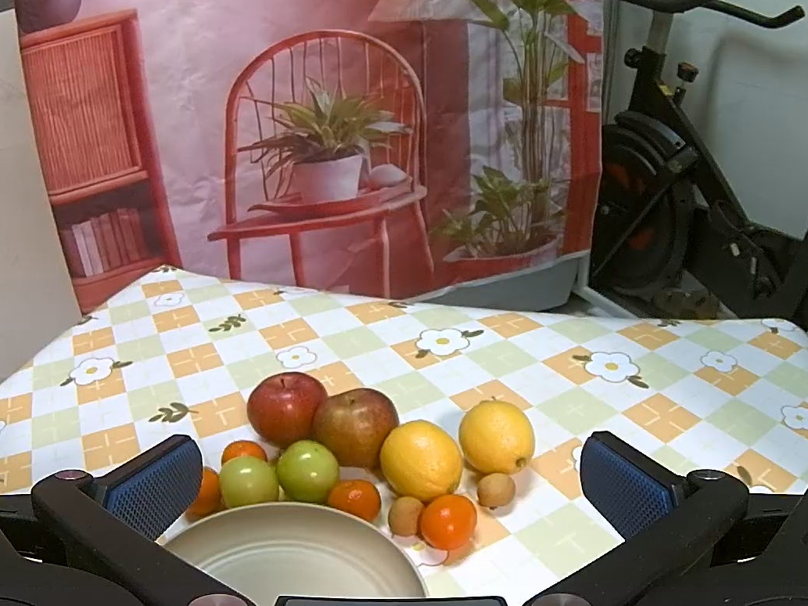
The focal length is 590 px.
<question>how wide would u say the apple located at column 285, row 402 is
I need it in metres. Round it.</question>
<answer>0.05</answer>
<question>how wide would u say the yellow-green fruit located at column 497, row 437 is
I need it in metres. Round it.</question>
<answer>0.06</answer>
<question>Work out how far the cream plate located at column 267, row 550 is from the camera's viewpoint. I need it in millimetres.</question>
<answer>378</answer>
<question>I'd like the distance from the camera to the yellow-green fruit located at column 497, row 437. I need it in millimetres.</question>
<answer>417</answer>
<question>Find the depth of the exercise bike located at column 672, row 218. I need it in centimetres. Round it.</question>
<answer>133</answer>
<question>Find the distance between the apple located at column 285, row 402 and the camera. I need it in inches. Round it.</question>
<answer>18</answer>
